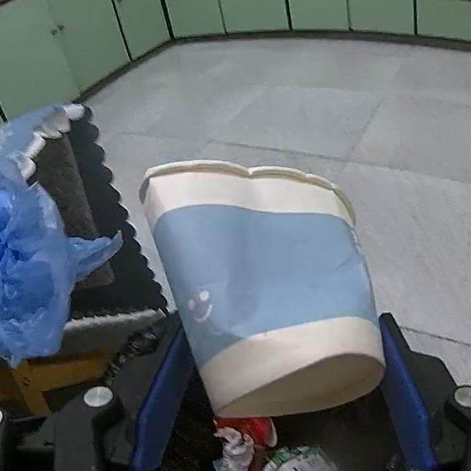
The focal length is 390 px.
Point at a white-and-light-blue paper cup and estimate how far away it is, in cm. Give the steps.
Position in the image: (260, 251)
Endpoints: (237, 165), (298, 412)
Span in the image = √((298 − 237)² + (412 − 165)²) = 254 px
Actual span ≈ 6.9 cm
Depth = focal length × actual span ÷ span in the image = 390 × 6.9 ÷ 254 = 10.6 cm
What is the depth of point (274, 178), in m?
0.113
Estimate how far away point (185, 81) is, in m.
1.786
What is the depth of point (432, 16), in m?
1.615
